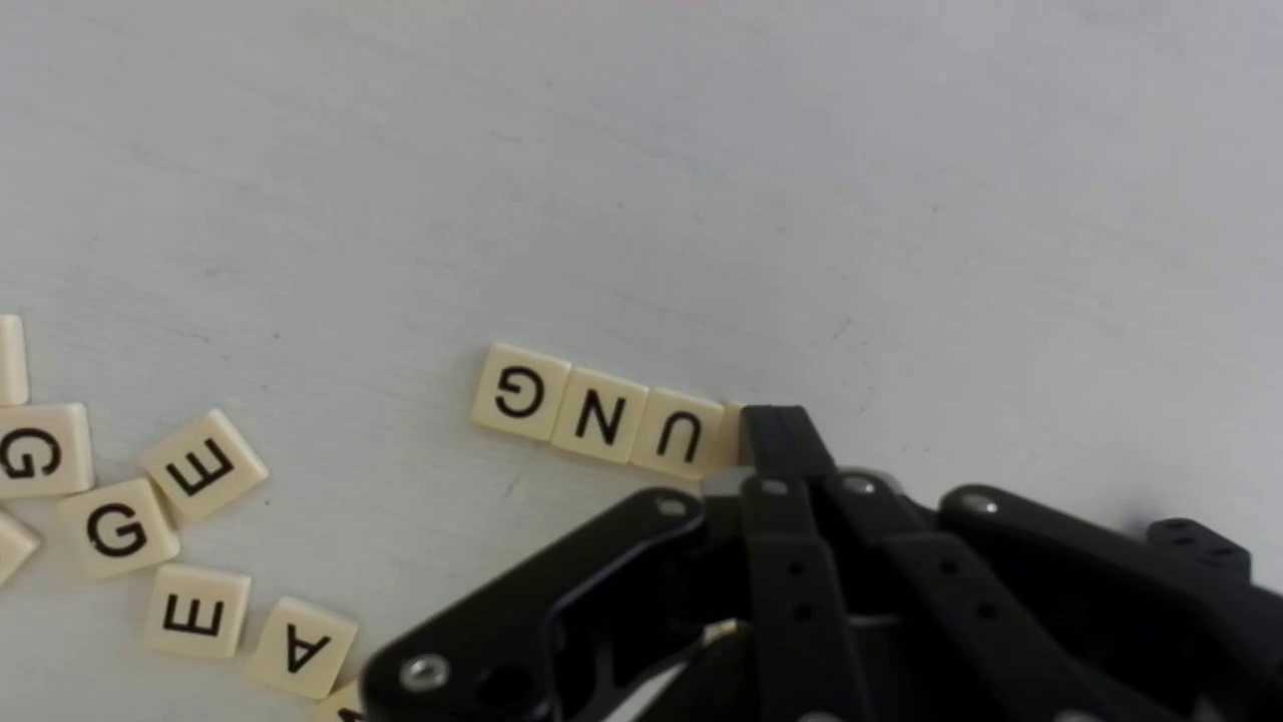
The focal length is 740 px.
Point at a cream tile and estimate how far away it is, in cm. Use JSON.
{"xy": [46, 454], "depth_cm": 15.3}
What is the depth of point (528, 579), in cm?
10.2
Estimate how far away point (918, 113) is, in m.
0.18
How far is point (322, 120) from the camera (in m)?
0.16
